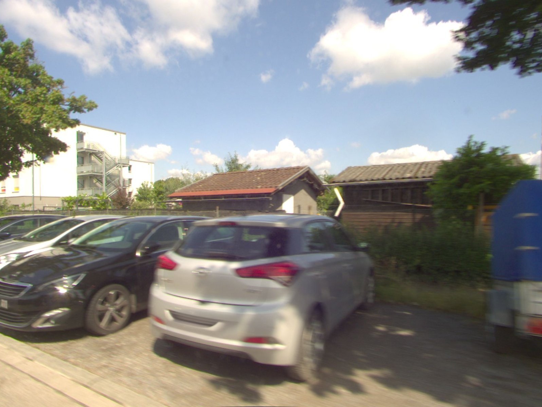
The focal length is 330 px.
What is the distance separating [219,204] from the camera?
42.5 feet

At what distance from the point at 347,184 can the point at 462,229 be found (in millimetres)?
3618

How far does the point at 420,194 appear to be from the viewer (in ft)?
32.8

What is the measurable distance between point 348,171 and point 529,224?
9699 millimetres

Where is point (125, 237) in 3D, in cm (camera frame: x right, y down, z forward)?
(-268, 61, 597)

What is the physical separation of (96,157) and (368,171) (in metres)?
40.8

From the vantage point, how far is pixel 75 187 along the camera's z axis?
40360mm

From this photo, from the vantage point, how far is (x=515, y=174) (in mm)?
7910

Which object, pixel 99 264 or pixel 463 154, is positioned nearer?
pixel 99 264

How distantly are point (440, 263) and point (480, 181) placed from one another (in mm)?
2158

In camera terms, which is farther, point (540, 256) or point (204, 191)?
point (204, 191)

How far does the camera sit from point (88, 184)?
137 ft

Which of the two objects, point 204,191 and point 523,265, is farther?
point 204,191

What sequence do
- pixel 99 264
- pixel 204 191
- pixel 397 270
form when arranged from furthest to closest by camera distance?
pixel 204 191 → pixel 397 270 → pixel 99 264

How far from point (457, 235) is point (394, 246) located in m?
1.50

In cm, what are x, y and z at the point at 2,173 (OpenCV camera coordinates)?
(-968, -103, 1155)

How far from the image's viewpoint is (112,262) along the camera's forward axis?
13.7 feet

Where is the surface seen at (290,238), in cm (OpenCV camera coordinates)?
(17, 31, 308)

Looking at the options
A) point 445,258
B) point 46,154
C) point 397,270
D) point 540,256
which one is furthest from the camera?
point 46,154

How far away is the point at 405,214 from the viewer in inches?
405

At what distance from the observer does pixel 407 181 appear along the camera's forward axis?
32.2 ft

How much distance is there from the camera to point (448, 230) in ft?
25.8

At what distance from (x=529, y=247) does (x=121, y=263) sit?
14.3 ft
